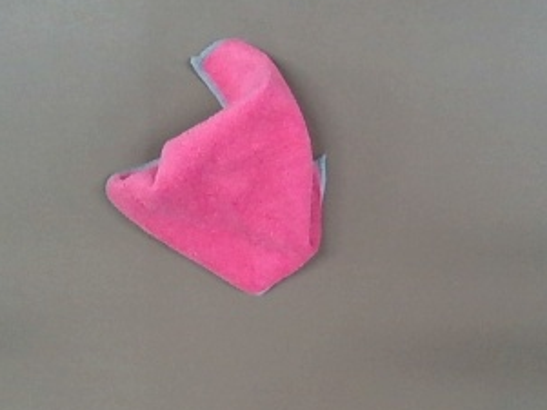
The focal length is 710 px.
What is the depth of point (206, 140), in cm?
51.1
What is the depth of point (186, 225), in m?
0.56
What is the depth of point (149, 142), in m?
0.56
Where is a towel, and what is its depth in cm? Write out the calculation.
Location: (229, 193)
Opposite edges: (185, 254), (293, 100)
Apparent span = sqrt((293 - 185)^2 + (254 - 100)^2) = 188 px
Actual span ≈ 15.2 cm
Distance from the camera = focal length * actual span / apparent span = 710 * 15.2 / 188 = 57.4 cm
